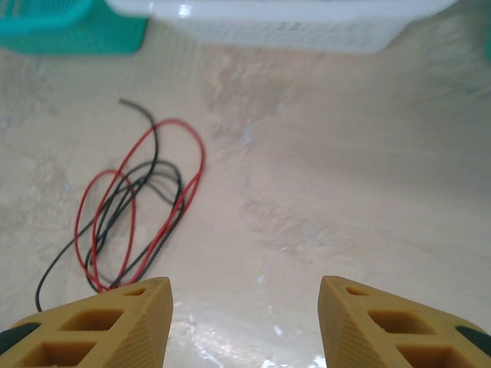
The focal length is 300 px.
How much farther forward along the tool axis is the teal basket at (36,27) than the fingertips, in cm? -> 21.9 cm
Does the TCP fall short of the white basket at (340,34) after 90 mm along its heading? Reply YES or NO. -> YES
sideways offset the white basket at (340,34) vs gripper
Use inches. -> 2.9 in to the right
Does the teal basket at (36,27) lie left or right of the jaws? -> left
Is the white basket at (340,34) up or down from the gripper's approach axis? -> up
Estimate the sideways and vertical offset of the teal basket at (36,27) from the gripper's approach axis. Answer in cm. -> 18.2 cm to the left, 7.6 cm up
